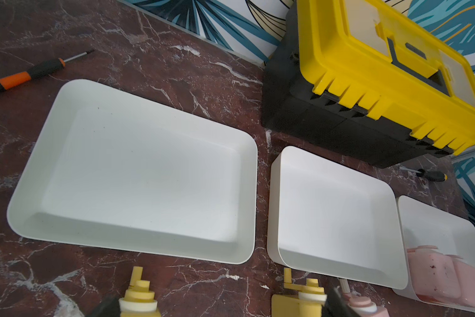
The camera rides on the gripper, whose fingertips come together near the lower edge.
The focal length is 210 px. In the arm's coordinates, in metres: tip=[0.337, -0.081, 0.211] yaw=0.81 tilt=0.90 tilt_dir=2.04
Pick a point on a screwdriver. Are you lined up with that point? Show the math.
Screwdriver: at (50, 66)
Spot straight below the gripper: (159, 282)
Error right in the picture ≈ -0.173 m
Error up in the picture ≈ 0.257 m
Picture right, in the arm's axes = (cos(yaw), sin(yaw)) = (cos(0.81), sin(0.81)) = (0.689, 0.724)
Picture up, in the arm's axes = (-sin(yaw), cos(yaw)) = (-0.724, 0.689)
Move = error right × picture right + error up × picture up = -0.173 × (0.689, 0.724) + 0.257 × (-0.724, 0.689) = (-0.305, 0.052) m
Target = tip + move = (0.337, -0.081) + (-0.305, 0.052) = (0.032, -0.029) m
Length of the move = √((-0.305)² + 0.052²) = 0.309 m
Lined up (within 0.02 m)? 0.309 ≥ 0.02, so no
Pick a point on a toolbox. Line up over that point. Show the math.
Toolbox: at (368, 88)
Spot straight below the gripper: (159, 282)
Error right in the picture ≈ 0.227 m
Error up in the picture ≈ 0.227 m
Picture right, in the arm's axes = (cos(yaw), sin(yaw)) = (cos(0.81), sin(0.81)) = (0.689, 0.724)
Picture up, in the arm's axes = (-sin(yaw), cos(yaw)) = (-0.724, 0.689)
Move = error right × picture right + error up × picture up = 0.227 × (0.689, 0.724) + 0.227 × (-0.724, 0.689) = (-0.008, 0.321) m
Target = tip + move = (0.337, -0.081) + (-0.008, 0.321) = (0.329, 0.240) m
Length of the move = √((-0.008)² + 0.321²) = 0.321 m
Already lined up (within 0.02 m)? 0.321 ≥ 0.02, so no
